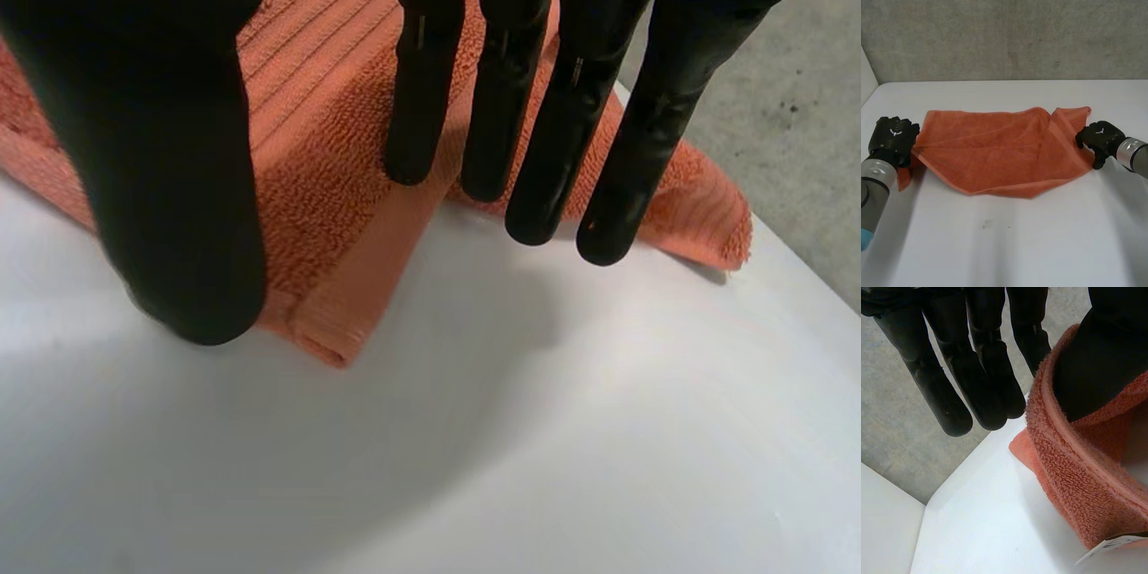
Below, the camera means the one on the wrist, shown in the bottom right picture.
Along the camera's viewing axis, the surface at (x=942, y=545) is 15.1 inches out.
The range from the camera to the surface at (x=1002, y=439) is 20.6 inches.
The surface at (x=881, y=544) sits 17.2 inches from the camera.
The 3D distance between the surface at (x=889, y=502) and the surface at (x=914, y=388) comes to 11.1 inches.
